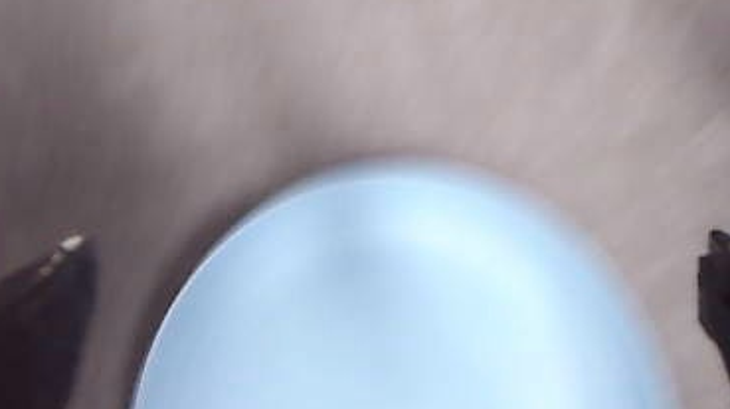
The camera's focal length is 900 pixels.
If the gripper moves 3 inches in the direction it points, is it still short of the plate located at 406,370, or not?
yes
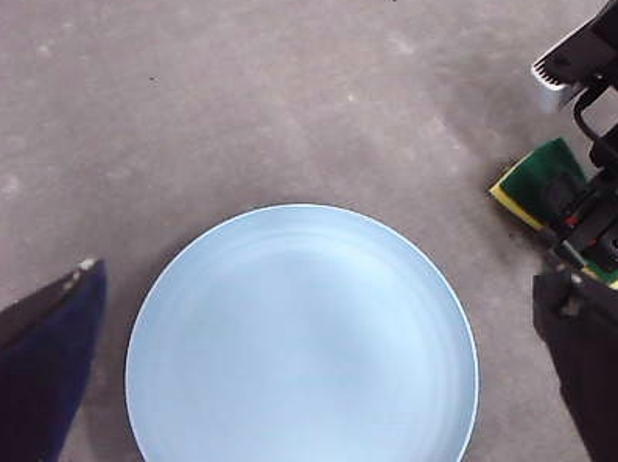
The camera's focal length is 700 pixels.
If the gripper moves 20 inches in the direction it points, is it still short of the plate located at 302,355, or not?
no
